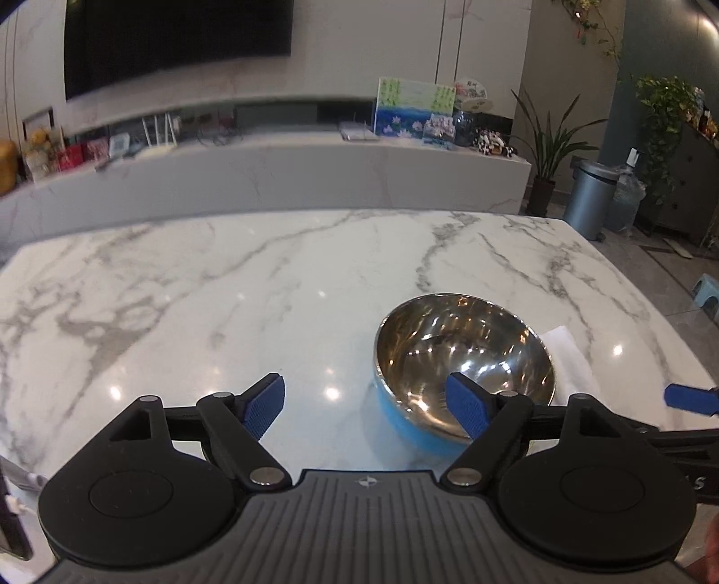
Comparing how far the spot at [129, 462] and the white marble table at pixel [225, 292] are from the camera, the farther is the white marble table at pixel [225, 292].
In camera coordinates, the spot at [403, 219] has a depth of 527 millimeters.
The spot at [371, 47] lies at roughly 1219 millimeters from the camera.
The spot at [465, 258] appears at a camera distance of 449 millimeters.
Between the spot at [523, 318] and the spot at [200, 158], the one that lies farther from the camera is the spot at [200, 158].
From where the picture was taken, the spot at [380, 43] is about 1213 millimeters away.
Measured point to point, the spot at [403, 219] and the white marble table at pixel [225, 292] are 305 millimeters apart.
